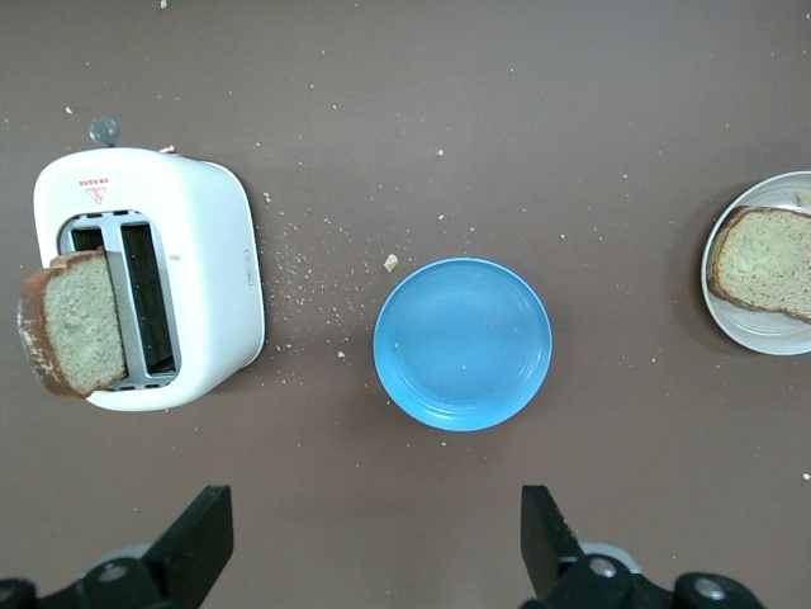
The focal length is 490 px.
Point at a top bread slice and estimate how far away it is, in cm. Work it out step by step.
Pixel: (69, 329)
Opposite edges: (57, 258), (80, 397)
Size in the image = √((80 − 57)² + (397 − 258)²) = 141 px
Physical size ≈ 10.5 cm
Depth = focal length × physical size / size in the image = 490 × 10.5 / 141 = 36.5 cm
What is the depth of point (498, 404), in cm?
56.4
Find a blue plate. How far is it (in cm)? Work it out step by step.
Pixel: (463, 330)
Opposite edges: (374, 345), (551, 345)
Size in the image = 551 − 374 = 177 px
Physical size ≈ 19.7 cm
Depth = focal length × physical size / size in the image = 490 × 19.7 / 177 = 54.5 cm
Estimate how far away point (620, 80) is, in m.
0.518
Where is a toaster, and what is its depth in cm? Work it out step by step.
Pixel: (170, 221)
Opposite edges: (133, 149), (170, 406)
Size in the image = √((170 − 133)² + (406 − 149)²) = 260 px
Physical size ≈ 21.3 cm
Depth = focal length × physical size / size in the image = 490 × 21.3 / 260 = 40.1 cm
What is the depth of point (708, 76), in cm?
51.5
